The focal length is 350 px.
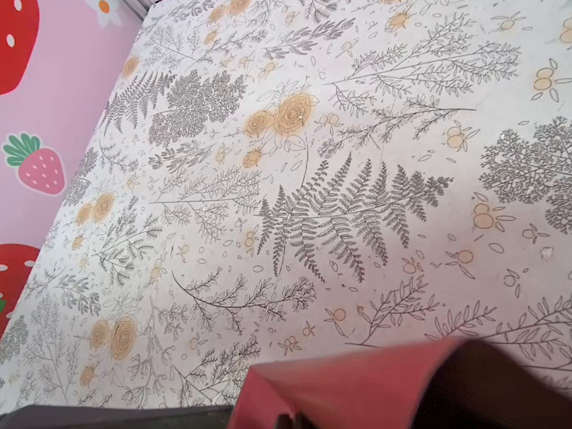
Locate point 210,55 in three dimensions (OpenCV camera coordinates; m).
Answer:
(-0.096, -0.189, 0.460)

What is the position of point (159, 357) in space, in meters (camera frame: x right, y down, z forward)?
(-0.113, 0.121, 0.306)

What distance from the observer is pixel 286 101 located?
0.350m

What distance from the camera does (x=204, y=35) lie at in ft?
1.596

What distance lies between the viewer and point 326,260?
0.258 metres

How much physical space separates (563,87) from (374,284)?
6.63 inches

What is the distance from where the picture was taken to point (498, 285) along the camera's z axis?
0.638 ft

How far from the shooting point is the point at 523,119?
0.738 feet

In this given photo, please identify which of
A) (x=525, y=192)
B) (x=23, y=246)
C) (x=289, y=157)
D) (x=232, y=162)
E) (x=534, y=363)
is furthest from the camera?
(x=23, y=246)

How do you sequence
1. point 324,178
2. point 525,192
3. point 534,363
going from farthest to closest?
1. point 324,178
2. point 525,192
3. point 534,363

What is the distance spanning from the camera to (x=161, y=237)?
0.371 meters

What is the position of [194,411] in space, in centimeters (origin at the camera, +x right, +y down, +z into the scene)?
(-3.3, 6.7, 12.3)

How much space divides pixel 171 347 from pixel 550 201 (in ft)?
0.993

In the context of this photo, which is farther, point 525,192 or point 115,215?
point 115,215

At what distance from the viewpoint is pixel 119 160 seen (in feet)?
1.568

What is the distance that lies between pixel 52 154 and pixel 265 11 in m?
0.397

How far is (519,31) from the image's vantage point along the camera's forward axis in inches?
9.86

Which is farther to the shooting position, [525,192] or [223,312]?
[223,312]

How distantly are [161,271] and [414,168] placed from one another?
0.837ft

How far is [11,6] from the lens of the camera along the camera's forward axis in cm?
51.8

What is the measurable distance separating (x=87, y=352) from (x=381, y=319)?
31.2 cm

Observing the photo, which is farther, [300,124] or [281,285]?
[300,124]

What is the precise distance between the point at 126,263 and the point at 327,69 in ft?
0.932
